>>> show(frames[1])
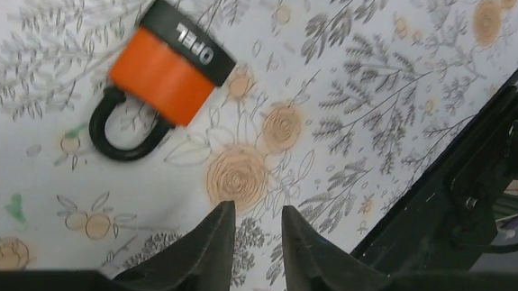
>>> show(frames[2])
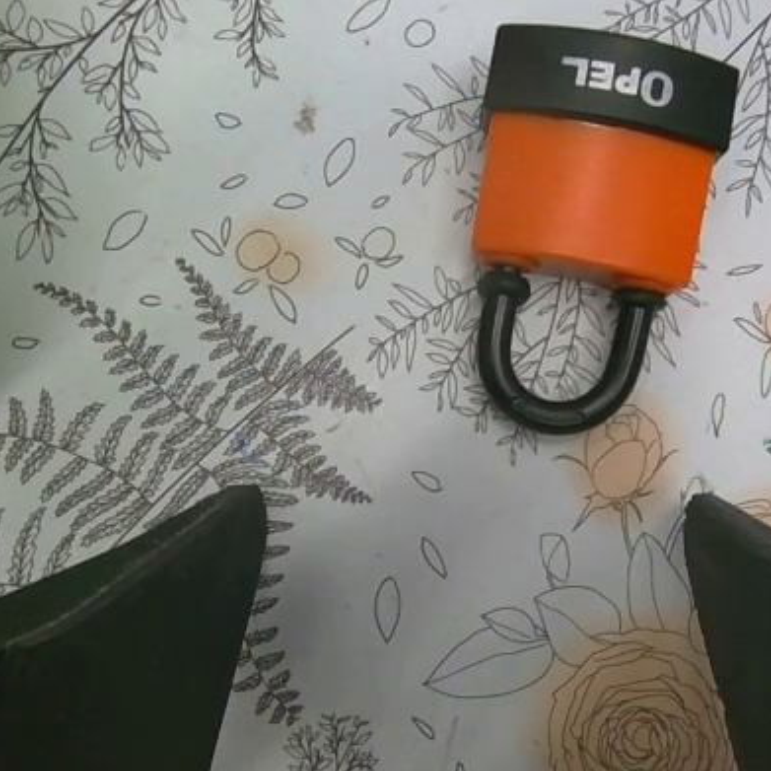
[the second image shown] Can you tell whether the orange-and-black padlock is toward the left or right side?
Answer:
Right.
